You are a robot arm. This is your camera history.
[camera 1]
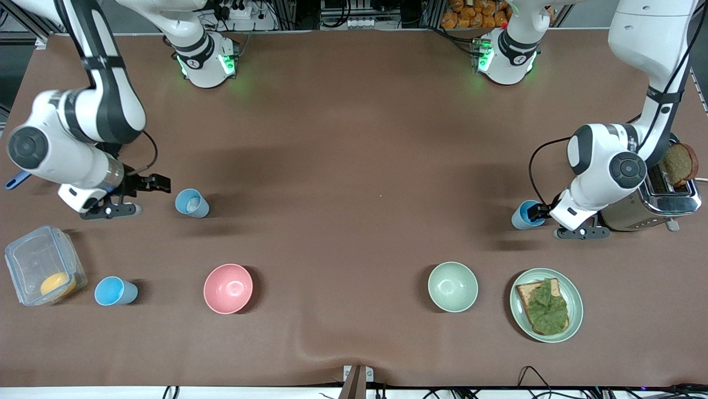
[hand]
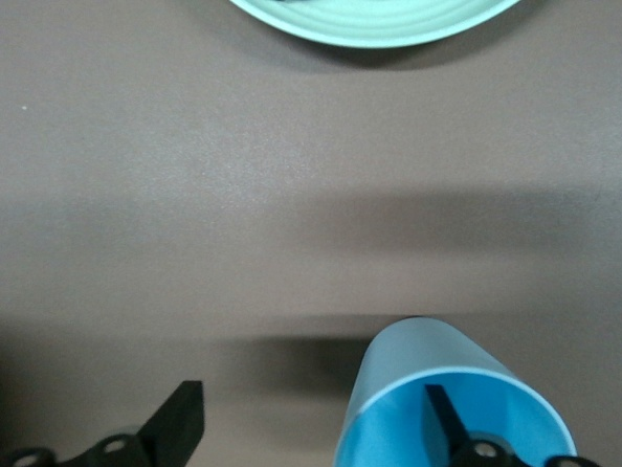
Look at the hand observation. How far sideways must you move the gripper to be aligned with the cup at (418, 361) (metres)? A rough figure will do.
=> Something like 0.04 m to the right.
